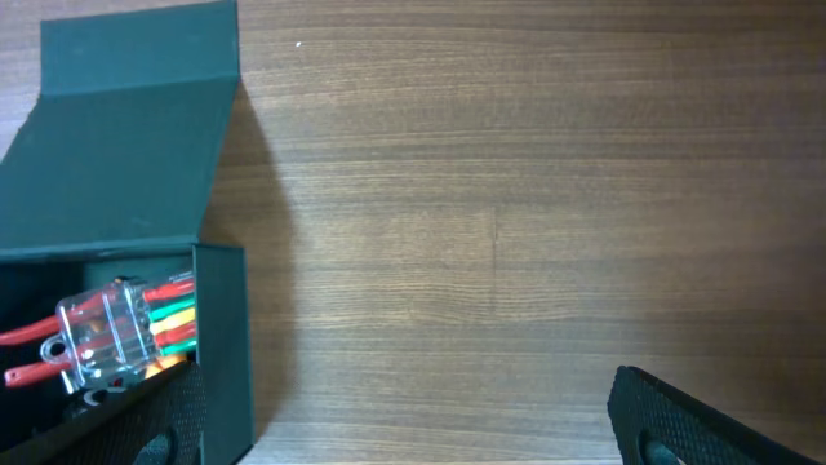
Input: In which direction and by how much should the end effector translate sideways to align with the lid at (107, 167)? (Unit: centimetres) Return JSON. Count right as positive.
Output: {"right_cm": -25.7}
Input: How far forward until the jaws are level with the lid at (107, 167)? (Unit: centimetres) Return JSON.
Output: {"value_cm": 26.8}
